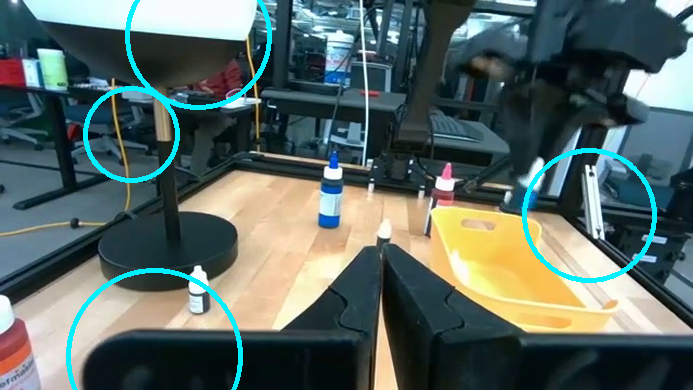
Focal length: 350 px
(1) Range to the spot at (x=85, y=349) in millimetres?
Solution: 288
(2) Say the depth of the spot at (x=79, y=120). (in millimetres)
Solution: 2344
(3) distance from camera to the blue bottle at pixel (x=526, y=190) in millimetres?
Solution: 313
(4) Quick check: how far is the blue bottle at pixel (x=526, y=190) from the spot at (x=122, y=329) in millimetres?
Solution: 384
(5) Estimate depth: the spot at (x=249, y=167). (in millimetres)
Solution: 773
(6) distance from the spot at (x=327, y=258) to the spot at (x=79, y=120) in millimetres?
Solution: 2667
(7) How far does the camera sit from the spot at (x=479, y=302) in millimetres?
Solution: 294
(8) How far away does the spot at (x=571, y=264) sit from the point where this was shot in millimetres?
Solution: 522
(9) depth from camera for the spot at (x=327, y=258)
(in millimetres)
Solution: 466
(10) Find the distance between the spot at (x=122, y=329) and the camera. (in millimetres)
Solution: 312
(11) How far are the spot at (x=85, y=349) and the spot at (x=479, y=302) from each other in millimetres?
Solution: 331
